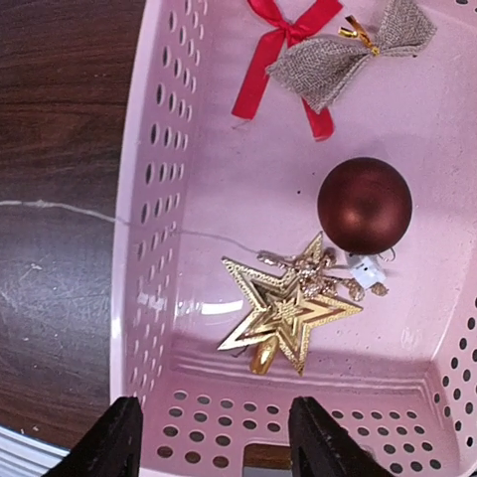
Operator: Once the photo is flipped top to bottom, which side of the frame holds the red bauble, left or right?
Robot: right
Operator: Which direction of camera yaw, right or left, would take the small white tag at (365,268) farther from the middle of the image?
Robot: left
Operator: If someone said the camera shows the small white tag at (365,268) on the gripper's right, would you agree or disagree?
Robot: agree
